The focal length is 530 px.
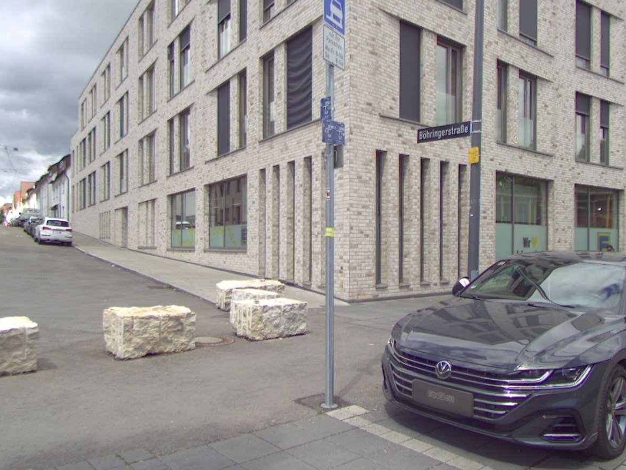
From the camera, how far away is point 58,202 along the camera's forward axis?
62.4 meters

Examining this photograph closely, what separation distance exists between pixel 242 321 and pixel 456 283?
3.29 m

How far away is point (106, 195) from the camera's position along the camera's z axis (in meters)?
36.8

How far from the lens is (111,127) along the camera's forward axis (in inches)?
1394

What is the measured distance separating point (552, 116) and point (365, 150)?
32.1 feet

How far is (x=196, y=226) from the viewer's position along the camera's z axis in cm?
2124

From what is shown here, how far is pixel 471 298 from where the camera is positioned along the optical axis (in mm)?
4939

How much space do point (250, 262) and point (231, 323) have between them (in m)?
8.80

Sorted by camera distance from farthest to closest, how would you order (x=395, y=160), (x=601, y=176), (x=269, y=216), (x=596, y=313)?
(x=601, y=176)
(x=269, y=216)
(x=395, y=160)
(x=596, y=313)

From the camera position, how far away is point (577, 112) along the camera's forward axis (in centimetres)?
2035

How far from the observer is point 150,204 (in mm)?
27412

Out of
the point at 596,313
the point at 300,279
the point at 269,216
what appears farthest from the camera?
the point at 269,216

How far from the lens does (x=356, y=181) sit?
12547 millimetres

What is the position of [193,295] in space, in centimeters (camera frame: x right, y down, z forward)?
(-268, 130, 1174)

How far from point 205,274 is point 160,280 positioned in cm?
137

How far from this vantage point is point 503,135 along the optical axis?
17.4 m

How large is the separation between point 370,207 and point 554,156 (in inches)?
380

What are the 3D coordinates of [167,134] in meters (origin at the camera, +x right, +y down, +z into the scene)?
(-6.84, -4.53, 24.69)

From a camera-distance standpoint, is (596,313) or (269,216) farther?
(269,216)

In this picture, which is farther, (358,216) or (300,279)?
(300,279)

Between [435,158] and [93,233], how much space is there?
33.9 m

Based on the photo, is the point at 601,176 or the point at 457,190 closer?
the point at 457,190

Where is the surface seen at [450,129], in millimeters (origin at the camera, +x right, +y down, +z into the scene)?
(1943, -1435, 7699)
